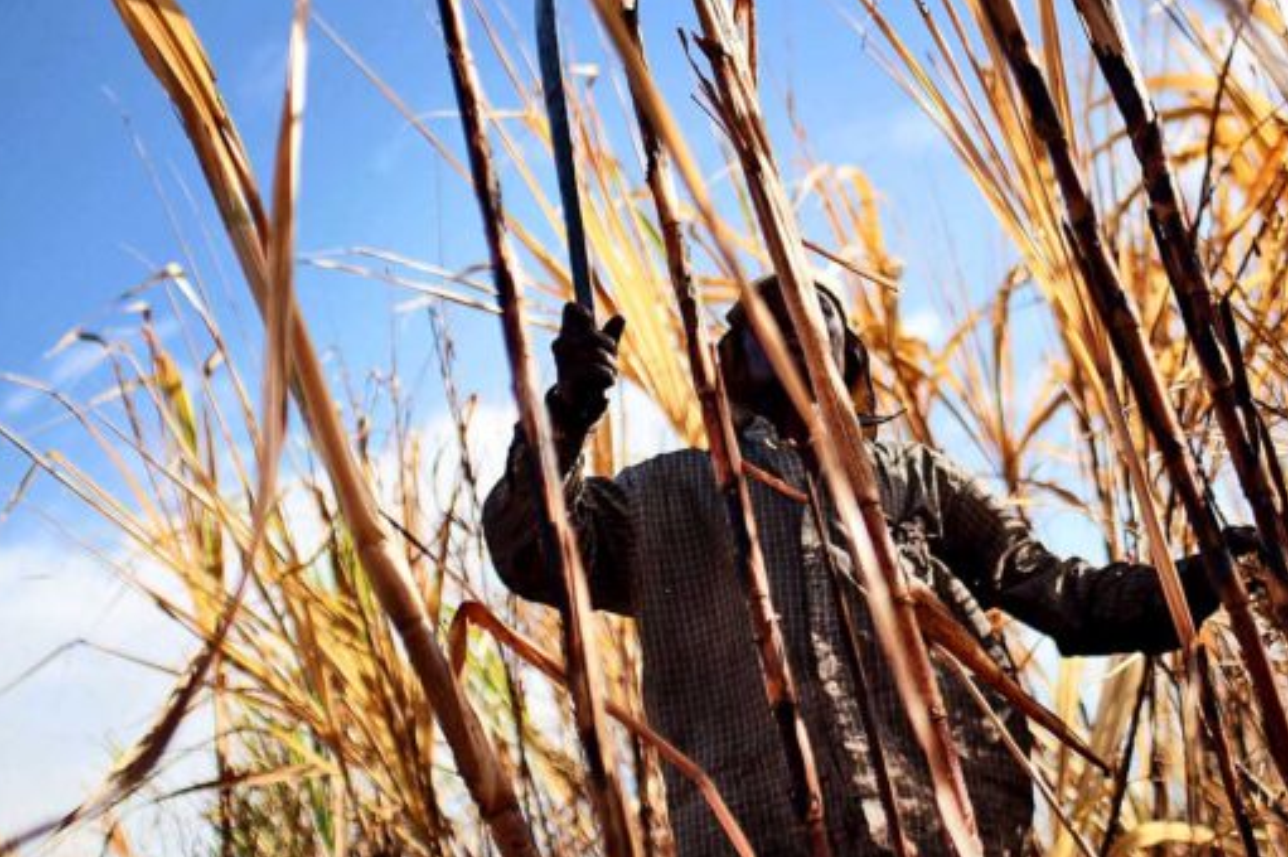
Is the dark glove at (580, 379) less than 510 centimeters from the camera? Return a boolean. True
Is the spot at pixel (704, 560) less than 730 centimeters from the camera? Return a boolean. True
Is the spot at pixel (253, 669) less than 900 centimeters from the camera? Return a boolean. True
